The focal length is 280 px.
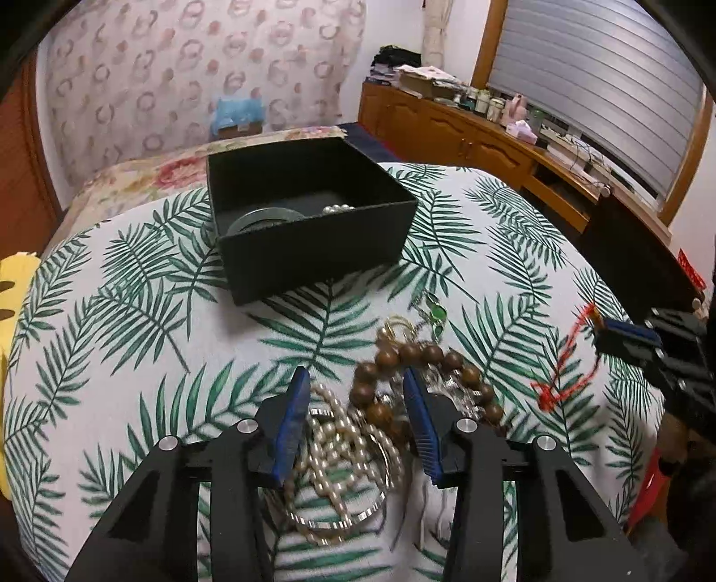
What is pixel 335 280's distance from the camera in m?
0.193

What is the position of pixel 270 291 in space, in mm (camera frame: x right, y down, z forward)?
(-56, -9, 171)

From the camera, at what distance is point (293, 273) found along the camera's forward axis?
16.8 centimetres

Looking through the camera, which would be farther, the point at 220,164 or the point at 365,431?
the point at 220,164

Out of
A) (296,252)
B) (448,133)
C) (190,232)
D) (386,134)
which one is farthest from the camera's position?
(386,134)

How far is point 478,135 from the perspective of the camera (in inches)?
44.77

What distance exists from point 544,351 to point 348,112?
231.9cm

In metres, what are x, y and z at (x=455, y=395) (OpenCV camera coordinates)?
(0.053, 0.048, 0.136)

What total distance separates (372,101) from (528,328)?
86.11 inches

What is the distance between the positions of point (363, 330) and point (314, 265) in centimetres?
5.1

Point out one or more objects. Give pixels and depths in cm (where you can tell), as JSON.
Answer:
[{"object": "black open box", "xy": [308, 211]}, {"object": "silver bangle", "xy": [264, 218]}, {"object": "wooden cabinet", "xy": [470, 130], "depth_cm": 116.3}]

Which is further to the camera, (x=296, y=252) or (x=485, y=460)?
(x=296, y=252)

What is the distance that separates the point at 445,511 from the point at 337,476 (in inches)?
2.38

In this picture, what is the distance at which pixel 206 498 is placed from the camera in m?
0.095

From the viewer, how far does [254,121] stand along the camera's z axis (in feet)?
4.774

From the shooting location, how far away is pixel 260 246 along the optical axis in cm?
13.8

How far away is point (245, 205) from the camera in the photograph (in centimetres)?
22.8

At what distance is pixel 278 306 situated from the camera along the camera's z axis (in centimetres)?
17.2
